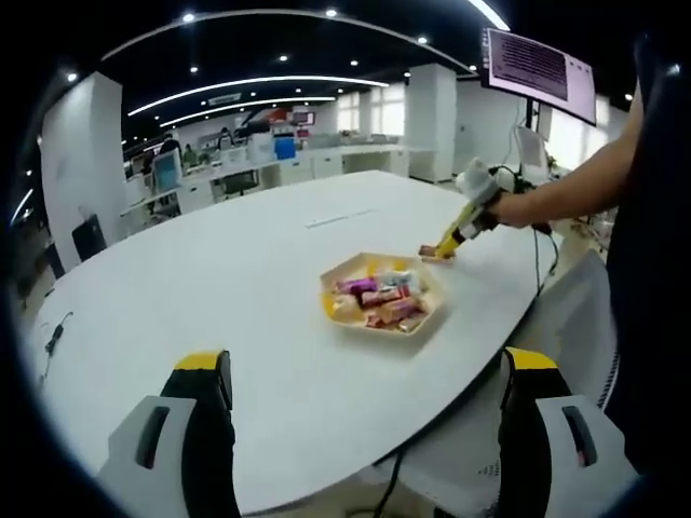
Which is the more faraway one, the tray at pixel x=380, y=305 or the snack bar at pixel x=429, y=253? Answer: I'd go with the snack bar.
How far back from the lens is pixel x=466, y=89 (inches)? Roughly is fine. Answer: I'd estimate 143 in.
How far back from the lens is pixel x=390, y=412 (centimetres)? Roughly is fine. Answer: Looks like 22 cm.
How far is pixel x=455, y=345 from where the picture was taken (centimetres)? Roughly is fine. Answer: Looks like 30 cm.
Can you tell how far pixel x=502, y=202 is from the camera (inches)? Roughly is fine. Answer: Estimated at 14 in.
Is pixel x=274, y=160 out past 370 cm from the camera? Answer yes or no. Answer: no
